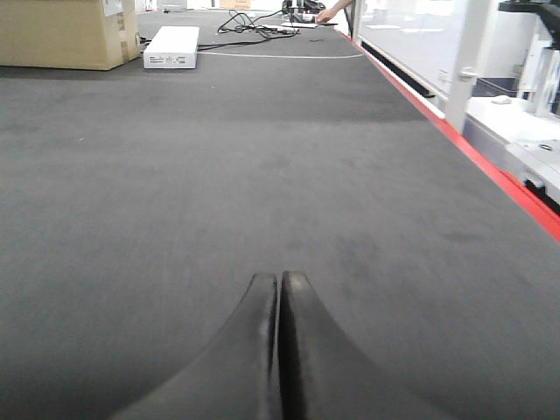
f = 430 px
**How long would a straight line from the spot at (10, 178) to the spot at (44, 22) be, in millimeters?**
Around 734 mm

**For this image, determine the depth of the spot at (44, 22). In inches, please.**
Around 43.4 in

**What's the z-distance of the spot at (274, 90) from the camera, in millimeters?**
Around 1025 mm

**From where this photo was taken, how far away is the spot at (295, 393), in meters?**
Around 0.082 m

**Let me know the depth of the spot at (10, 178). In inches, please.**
Around 21.9 in

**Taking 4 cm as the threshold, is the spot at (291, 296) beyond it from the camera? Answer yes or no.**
Yes

